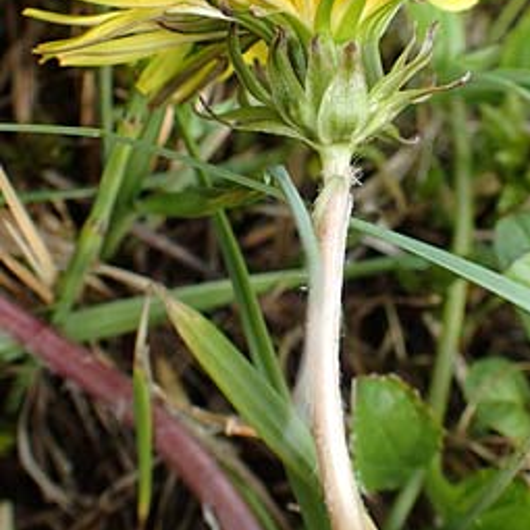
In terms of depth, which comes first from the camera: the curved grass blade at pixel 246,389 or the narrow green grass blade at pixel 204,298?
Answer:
curved grass blade
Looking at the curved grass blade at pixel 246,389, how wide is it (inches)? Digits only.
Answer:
0.1
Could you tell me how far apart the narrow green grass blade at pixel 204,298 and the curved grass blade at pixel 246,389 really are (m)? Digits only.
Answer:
0.023
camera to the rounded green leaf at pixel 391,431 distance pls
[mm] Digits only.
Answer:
143
